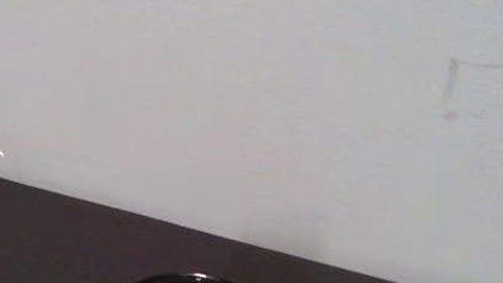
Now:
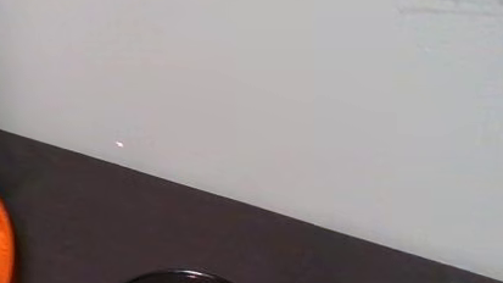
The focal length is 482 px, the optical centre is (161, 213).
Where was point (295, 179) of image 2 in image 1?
[192, 185]
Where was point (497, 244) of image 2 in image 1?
[414, 247]
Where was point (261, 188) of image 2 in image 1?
[157, 196]
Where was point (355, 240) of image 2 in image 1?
[262, 251]
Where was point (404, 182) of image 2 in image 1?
[310, 182]
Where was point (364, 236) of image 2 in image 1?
[274, 245]
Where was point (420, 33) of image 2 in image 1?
[309, 8]
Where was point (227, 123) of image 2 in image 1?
[110, 124]
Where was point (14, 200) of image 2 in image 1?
out of view
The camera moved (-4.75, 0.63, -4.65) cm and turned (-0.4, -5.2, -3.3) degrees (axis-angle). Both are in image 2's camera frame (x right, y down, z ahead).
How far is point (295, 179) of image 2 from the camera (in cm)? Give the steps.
In image 1: (192, 185)
Lens distortion: small
Corrected for the turn = (192, 185) rotated by (0.4, 5.2, 3.3) degrees = (238, 184)
Shift in x = 238 - 295 = -57 px
Pixels from centre = 238 - 161 = 77 px
Depth = (focal length * move right - pixels from centre * move ahead) / shift = (482 * (-4.75) - 77 * (-4.65)) / (-57) = (-2289.5 - (-358.05)) / (-57) = -1931.45 / (-57) = 33.9 cm
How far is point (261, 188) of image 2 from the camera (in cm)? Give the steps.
In image 1: (157, 196)
Lens distortion: small
Corrected for the turn = (157, 196) rotated by (0.4, 5.2, 3.3) degrees = (202, 194)
Shift in x = 202 - 261 = -59 px
Pixels from centre = 202 - 161 = 41 px
Depth = (focal length * move right - pixels from centre * move ahead) / shift = (482 * (-4.75) - 41 * (-4.65)) / (-59) = (-2289.5 - (-190.65)) / (-59) = -2098.85 / (-59) = 35.6 cm
